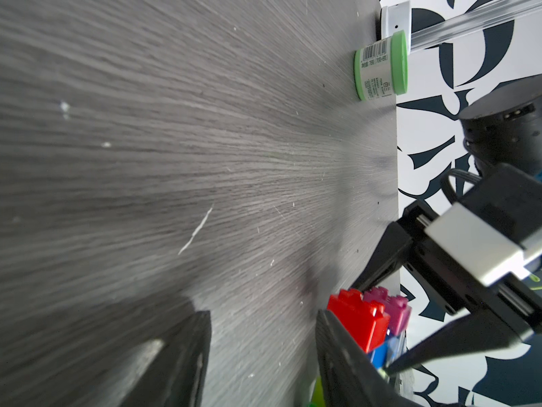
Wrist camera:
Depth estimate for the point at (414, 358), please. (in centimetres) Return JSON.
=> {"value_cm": 16.2}
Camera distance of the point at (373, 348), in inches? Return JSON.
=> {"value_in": 5.8}
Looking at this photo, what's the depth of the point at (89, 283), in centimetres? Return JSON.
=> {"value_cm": 6.1}
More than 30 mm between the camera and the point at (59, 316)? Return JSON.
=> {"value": true}
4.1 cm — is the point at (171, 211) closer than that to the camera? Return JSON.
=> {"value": false}
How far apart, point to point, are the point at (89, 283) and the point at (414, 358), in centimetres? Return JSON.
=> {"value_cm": 19.3}
